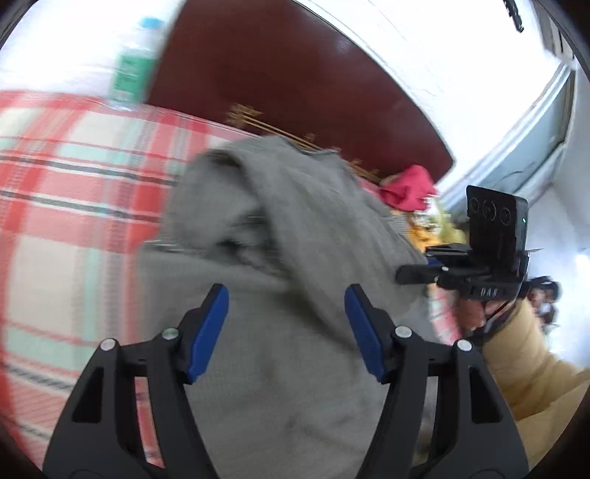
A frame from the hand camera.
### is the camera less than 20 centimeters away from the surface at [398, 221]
nope

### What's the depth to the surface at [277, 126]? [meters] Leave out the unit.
0.398

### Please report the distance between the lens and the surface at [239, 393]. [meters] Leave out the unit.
0.138

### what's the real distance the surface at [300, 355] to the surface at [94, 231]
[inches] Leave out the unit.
8.6

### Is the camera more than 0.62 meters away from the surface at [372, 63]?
nope

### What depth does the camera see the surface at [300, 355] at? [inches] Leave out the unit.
7.4

